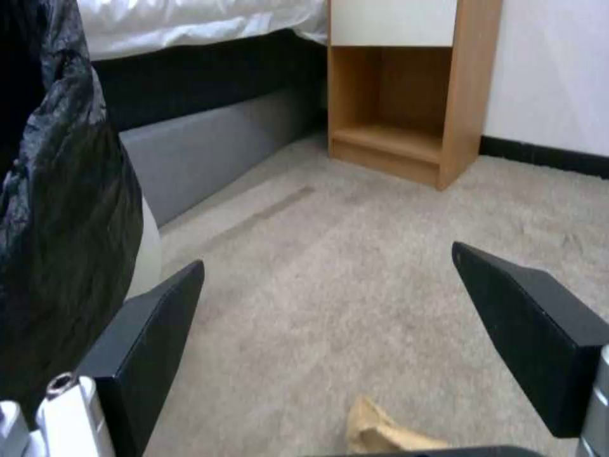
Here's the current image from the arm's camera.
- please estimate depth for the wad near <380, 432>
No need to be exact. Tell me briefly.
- 29 centimeters.
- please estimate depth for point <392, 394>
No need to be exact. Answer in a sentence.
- It's roughly 40 centimeters from the lens.
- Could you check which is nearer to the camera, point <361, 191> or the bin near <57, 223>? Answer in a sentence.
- The bin near <57, 223> is the nearer one.
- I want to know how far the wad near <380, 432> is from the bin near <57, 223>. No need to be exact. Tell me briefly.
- Estimated: 29 centimeters.
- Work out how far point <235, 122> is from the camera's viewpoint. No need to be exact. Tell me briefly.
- 91 centimeters or so.
